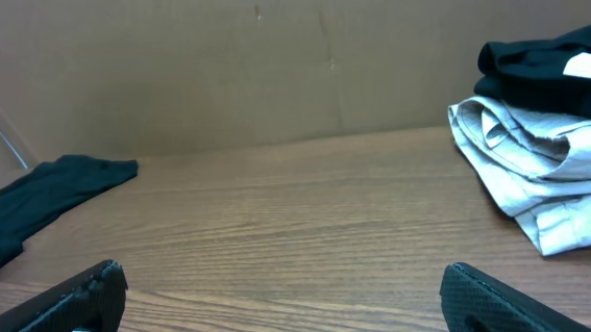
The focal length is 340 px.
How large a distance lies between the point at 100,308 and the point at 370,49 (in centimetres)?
54.1

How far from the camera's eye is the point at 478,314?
8.1 cm

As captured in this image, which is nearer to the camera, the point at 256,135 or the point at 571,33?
the point at 571,33

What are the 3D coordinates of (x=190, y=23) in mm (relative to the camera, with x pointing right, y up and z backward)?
(-184, 250, -575)

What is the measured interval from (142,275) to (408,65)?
491mm

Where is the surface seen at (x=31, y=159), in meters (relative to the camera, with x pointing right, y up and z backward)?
(-0.701, 0.016, -0.864)

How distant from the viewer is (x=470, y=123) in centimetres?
46.9

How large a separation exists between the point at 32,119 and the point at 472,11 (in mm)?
943

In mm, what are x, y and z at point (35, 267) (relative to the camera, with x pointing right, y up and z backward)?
(-365, -144, -462)

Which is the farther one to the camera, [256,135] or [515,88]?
[256,135]

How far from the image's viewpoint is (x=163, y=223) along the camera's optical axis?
19.50 inches

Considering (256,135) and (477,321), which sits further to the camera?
(256,135)

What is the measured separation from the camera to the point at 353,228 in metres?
0.40

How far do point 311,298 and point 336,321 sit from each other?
3.5 cm

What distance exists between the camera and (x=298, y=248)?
1.275ft

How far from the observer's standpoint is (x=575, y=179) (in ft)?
0.98

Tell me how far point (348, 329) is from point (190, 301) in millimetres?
166

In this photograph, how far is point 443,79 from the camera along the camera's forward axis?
548 mm

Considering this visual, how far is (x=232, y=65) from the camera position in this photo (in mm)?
600

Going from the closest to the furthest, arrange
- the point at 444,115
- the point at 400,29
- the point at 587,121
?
the point at 587,121 → the point at 400,29 → the point at 444,115

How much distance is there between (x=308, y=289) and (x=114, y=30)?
584 millimetres

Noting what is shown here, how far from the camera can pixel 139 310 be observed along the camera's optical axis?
1.154 ft

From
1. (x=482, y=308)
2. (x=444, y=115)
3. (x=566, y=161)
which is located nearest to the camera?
(x=482, y=308)
